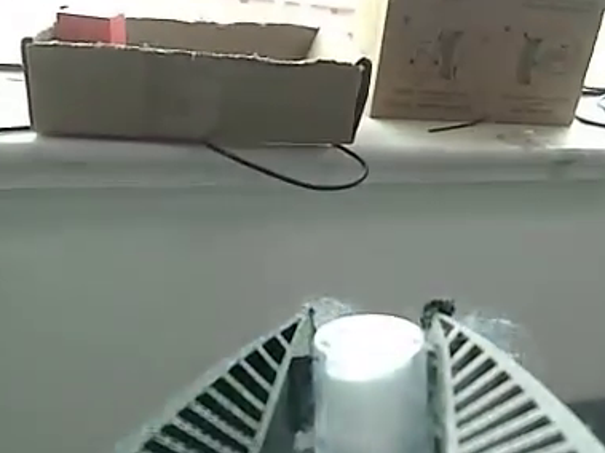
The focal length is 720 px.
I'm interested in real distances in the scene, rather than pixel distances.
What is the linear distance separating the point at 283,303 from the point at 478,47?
0.232 metres

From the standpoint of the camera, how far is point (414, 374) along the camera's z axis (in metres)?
0.125

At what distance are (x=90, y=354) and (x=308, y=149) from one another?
0.204 metres

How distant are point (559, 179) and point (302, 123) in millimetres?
263

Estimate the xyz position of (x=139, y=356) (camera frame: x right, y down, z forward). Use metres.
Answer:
(-0.112, 0.089, 0.502)

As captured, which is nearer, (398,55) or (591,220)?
(398,55)

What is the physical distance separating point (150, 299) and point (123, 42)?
0.167 m

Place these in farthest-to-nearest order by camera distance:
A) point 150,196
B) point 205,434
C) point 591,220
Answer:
point 591,220, point 150,196, point 205,434

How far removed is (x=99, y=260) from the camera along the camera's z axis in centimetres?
46.8

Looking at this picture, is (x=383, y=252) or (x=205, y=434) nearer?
(x=205, y=434)

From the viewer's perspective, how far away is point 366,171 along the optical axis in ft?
1.445

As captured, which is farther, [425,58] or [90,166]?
[425,58]

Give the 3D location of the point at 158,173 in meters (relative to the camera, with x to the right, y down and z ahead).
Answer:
(-0.088, -0.033, 0.446)

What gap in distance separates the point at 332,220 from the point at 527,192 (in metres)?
0.167

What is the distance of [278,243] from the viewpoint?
50.9 cm

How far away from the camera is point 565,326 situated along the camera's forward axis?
2.092ft

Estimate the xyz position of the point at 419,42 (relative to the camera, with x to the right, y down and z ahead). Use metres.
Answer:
(0.081, -0.128, 0.498)

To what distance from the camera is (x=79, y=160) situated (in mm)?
416

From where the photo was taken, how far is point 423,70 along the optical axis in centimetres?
51.0

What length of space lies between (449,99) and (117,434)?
1.111 ft

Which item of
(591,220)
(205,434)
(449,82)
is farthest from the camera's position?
(591,220)

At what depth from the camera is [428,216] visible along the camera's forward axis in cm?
54.4

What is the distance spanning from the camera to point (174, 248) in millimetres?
483
